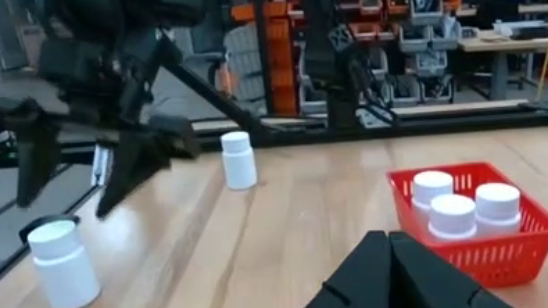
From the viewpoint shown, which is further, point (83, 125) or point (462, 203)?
point (83, 125)

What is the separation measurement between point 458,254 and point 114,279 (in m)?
0.322

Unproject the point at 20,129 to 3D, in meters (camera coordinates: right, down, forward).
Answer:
(-0.219, -0.020, 0.428)

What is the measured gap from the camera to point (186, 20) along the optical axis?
0.482 m

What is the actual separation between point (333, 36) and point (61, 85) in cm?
40.7

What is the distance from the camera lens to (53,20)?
1.327ft

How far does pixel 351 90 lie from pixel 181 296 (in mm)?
446

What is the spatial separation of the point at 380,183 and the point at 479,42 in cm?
181.8

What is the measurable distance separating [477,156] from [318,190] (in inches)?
9.64

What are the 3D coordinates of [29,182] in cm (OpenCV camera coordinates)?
(-21.3, 2.6, 42.9)

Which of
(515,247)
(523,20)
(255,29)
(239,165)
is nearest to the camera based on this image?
(515,247)

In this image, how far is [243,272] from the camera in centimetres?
43.1

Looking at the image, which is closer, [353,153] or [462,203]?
[462,203]

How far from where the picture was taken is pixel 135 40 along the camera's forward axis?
465 millimetres

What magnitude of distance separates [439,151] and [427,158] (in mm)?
31

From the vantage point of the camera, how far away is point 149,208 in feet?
1.966

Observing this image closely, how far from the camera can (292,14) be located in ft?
7.147

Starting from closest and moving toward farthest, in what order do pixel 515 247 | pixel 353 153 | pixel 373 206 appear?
1. pixel 515 247
2. pixel 373 206
3. pixel 353 153

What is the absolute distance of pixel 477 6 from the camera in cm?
330.7

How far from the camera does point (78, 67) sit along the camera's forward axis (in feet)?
1.265

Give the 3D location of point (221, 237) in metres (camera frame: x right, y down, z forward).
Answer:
(-0.055, 0.092, 0.497)

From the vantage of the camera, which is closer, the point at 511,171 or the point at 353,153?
the point at 511,171

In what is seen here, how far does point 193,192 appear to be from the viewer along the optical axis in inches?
24.76
